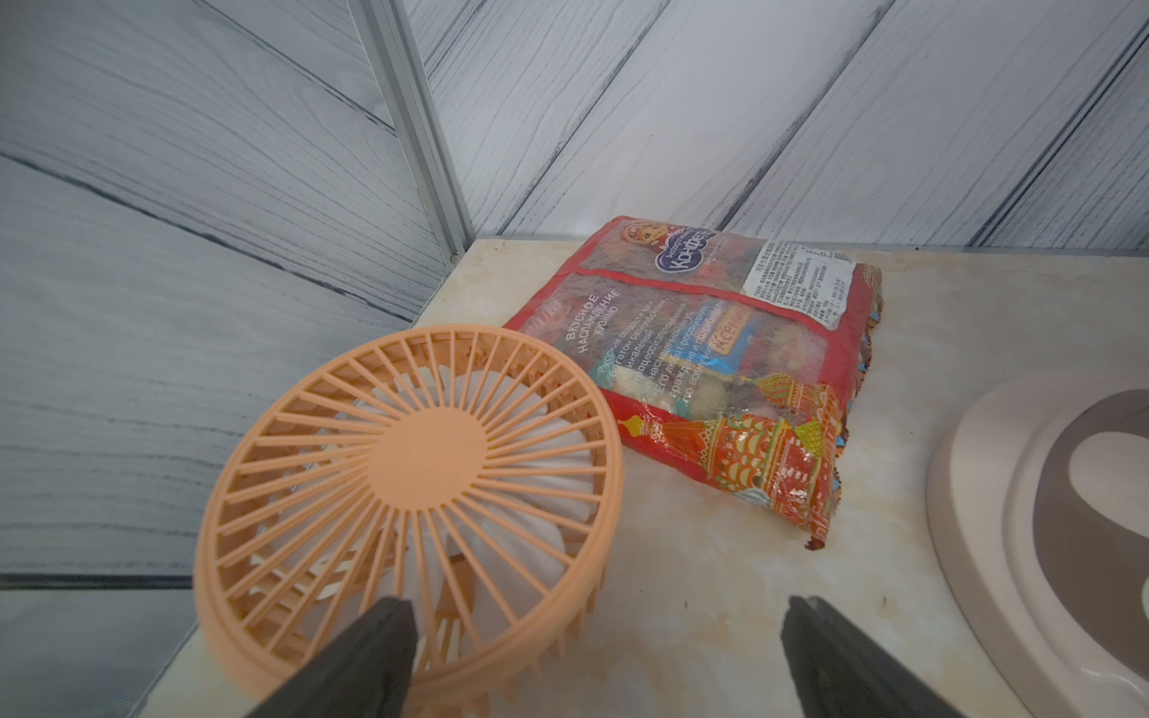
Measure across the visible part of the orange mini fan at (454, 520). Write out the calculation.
True size ≈ 12.4 cm
Edges: (211, 496), (611, 536)
Apparent size = √((611 − 211)² + (536 − 496)²) = 402 px
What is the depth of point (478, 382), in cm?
17.0
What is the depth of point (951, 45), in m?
0.264
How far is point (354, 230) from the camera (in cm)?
33.9
